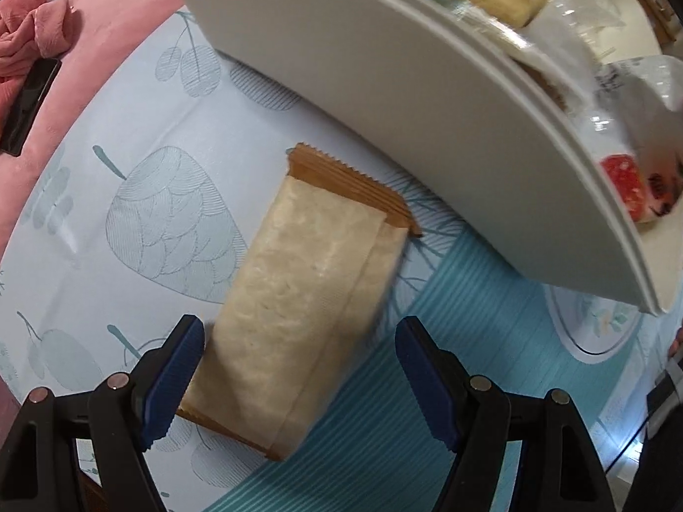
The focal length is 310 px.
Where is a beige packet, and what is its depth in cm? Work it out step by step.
Pixel: (311, 284)
Edges: (236, 276), (364, 338)
Span in pixels = √((364 - 236)² + (338 - 276)²) = 142 px
Physical span ≈ 5.5 cm
Depth = focal length · physical span / span in pixels = 310 · 5.5 / 142 = 12.0 cm
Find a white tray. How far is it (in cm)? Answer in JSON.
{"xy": [354, 41], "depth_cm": 6.3}
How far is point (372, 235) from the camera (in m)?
0.113
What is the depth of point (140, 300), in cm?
12.2
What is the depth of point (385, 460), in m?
0.108
